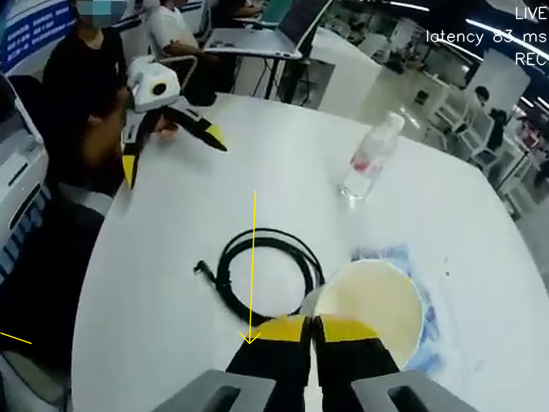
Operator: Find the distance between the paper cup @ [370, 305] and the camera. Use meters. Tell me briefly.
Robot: Roughly 0.12 meters from the viewpoint.
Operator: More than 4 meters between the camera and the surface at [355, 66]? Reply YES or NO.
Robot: NO
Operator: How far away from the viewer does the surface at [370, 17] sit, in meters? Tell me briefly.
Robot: About 3.67 meters from the camera.
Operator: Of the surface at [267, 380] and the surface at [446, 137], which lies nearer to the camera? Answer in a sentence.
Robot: The surface at [267, 380] is nearer.
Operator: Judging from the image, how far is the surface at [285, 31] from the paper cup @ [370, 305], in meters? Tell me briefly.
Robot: roughly 0.82 meters
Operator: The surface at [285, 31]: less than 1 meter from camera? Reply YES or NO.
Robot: YES
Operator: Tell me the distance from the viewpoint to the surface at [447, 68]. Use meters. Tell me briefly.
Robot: Maybe 3.32 meters.
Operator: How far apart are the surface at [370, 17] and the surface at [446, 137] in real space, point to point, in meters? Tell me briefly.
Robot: Estimated: 3.37 meters.
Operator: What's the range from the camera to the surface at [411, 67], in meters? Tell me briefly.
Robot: Somewhere near 3.97 meters.
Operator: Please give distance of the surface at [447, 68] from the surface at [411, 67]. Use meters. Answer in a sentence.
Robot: The distance is about 0.85 meters.
